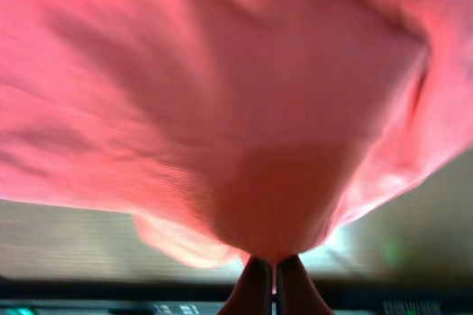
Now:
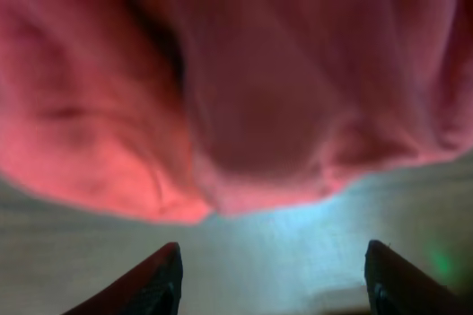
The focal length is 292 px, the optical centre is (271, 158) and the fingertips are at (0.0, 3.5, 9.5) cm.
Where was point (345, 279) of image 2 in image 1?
[323, 267]
